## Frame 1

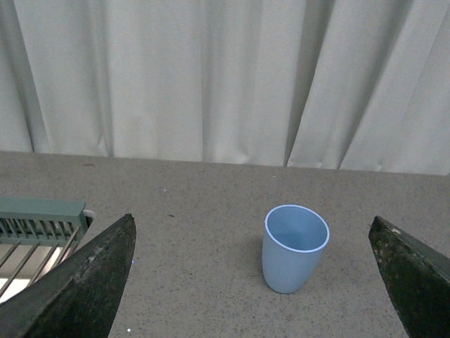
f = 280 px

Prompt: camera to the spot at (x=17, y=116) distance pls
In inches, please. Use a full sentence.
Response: The camera is separated from the spot at (x=17, y=116) by 23.9 in.

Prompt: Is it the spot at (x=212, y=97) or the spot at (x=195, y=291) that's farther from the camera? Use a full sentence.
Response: Between the spot at (x=195, y=291) and the spot at (x=212, y=97), the one that lies farther from the camera is the spot at (x=212, y=97).

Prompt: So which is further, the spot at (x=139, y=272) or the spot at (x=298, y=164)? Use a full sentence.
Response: As for the spot at (x=139, y=272) and the spot at (x=298, y=164), the farther away is the spot at (x=298, y=164).

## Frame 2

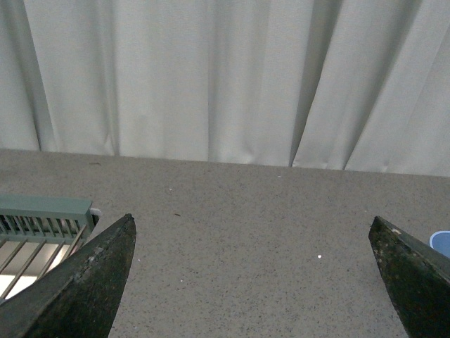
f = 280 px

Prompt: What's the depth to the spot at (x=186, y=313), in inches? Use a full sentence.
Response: Along the camera's viewing axis, the spot at (x=186, y=313) is 14.0 in out.

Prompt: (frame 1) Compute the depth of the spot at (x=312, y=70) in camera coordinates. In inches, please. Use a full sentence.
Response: The depth at the spot at (x=312, y=70) is 21.5 in.

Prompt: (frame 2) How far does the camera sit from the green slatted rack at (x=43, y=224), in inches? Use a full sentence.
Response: The z-distance from the camera to the green slatted rack at (x=43, y=224) is 19.0 in.

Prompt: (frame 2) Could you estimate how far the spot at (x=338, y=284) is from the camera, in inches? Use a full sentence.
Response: From the lens, the spot at (x=338, y=284) is about 15.8 in away.

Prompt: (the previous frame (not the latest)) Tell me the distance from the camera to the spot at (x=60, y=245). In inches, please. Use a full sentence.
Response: Looking through the camera, the spot at (x=60, y=245) is about 18.6 in away.

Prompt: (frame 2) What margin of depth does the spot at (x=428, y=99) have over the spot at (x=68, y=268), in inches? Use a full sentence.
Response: With the spot at (x=68, y=268) set to zero depth, the spot at (x=428, y=99) sits at 19.3 in.

